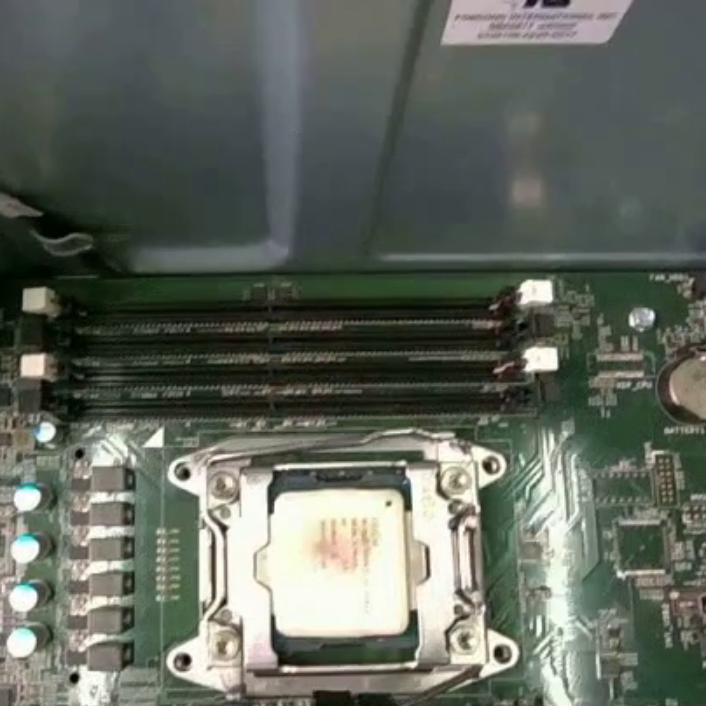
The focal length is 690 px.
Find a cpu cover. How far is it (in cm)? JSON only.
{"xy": [233, 577], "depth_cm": 20.1}
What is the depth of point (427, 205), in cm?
18.3
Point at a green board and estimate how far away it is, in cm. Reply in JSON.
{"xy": [652, 577], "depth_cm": 20.9}
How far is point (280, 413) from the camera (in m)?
0.212
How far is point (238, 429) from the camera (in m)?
0.213
